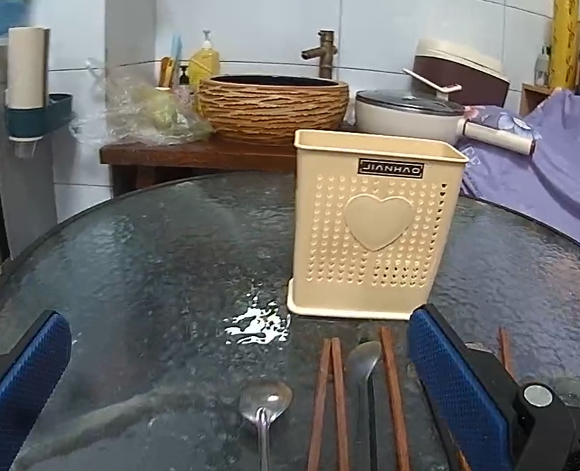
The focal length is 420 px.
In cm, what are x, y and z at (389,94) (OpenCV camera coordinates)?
(25.5, -34.6, 98.8)

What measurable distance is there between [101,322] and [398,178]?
0.920ft

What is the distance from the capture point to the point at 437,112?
886 millimetres

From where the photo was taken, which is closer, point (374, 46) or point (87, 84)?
point (87, 84)

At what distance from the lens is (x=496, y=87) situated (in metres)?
1.063

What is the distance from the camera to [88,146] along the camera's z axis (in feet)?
3.085

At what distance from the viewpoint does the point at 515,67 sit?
4.143 ft

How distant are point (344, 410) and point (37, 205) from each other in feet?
3.036

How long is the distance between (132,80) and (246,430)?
901 millimetres

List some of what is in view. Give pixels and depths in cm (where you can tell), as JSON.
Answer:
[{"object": "dark-handled spoon", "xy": [364, 426], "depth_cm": 26.5}, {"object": "cream perforated utensil holder", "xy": [370, 225], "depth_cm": 34.1}, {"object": "wicker basin", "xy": [272, 107], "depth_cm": 89.0}, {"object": "steel spoon", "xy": [266, 454], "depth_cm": 23.6}, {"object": "round glass table", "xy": [139, 277]}]

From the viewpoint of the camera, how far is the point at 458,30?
3.977 feet

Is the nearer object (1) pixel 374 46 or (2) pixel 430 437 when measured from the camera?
(2) pixel 430 437

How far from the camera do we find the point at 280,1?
116.7 cm

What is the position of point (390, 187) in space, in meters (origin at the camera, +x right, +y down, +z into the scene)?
(0.081, -0.037, 0.327)

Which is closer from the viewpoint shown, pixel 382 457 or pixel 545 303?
pixel 382 457

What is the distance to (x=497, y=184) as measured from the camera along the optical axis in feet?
2.899

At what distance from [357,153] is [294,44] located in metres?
1.061

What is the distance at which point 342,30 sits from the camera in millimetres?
1212
